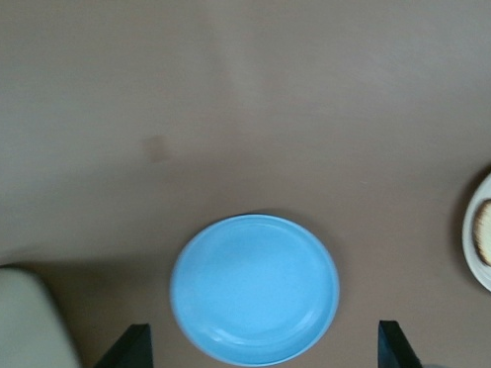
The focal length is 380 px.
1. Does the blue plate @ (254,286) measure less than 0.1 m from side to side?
No
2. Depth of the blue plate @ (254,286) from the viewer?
Roughly 47.6 cm
